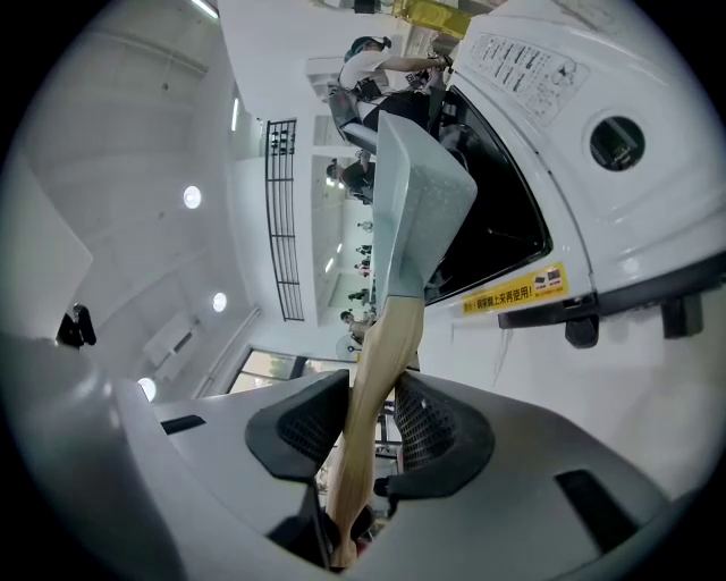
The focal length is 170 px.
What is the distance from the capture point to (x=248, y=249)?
463.2cm

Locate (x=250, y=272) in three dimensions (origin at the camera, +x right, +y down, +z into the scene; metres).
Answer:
(-4.011, -0.582, 5.041)

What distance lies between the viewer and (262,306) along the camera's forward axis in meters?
5.735

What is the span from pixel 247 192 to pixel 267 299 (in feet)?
11.549

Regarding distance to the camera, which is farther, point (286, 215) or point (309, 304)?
point (309, 304)

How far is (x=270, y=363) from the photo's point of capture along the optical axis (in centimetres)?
462.9

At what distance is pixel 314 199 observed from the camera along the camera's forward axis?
13.601 feet

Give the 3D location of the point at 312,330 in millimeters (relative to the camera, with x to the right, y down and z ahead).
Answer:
(-2002, 1410, 5710)

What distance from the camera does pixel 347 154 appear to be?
3.354 metres

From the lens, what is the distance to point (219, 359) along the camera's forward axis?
12.443 feet

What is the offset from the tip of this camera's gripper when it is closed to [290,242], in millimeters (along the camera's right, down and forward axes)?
(-2240, -1419, 4418)

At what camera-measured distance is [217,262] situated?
4001 mm

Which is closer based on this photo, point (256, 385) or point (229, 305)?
point (256, 385)

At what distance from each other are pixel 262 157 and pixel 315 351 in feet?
19.000

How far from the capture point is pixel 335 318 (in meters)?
6.339

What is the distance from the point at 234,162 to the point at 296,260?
3452 millimetres

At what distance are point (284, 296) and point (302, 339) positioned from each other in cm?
158.1

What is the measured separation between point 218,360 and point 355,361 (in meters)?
4.073

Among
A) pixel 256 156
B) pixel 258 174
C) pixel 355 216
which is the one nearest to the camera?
pixel 258 174

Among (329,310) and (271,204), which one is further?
(329,310)

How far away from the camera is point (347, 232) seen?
7.155m

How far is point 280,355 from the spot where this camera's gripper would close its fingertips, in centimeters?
595.8

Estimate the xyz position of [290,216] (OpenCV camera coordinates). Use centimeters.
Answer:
(-213.3, -200.1, 417.6)

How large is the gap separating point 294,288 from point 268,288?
1007 millimetres

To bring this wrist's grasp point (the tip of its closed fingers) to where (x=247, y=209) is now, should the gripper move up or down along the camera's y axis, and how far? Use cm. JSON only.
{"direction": "up", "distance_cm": 237.2}

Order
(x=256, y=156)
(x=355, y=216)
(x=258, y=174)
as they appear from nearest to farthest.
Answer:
(x=258, y=174)
(x=256, y=156)
(x=355, y=216)
